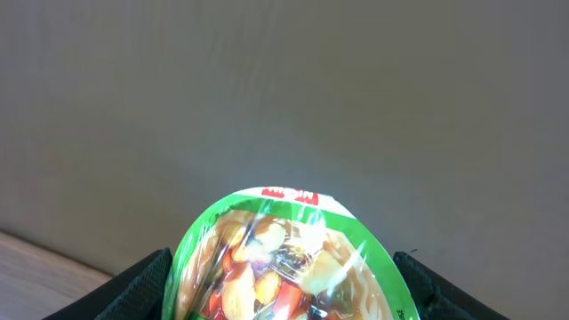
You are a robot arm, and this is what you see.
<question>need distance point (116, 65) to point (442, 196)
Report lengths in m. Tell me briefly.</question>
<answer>That's roughly 0.231 metres.</answer>
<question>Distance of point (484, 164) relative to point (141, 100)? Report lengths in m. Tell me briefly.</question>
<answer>Best guess: 0.224 metres.</answer>
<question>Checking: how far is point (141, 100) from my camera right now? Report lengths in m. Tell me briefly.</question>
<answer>It's about 0.200 metres away.</answer>
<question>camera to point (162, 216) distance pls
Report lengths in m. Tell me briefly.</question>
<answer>Maybe 0.251 metres.</answer>
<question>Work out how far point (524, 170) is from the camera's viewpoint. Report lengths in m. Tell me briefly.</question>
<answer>Roughly 0.165 metres from the viewpoint.</answer>
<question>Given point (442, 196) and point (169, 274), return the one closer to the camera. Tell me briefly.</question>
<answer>It looks like point (169, 274) is nearer.</answer>
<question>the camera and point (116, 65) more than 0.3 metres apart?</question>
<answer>No</answer>
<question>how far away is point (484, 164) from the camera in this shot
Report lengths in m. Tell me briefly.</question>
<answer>Maybe 0.169 metres.</answer>
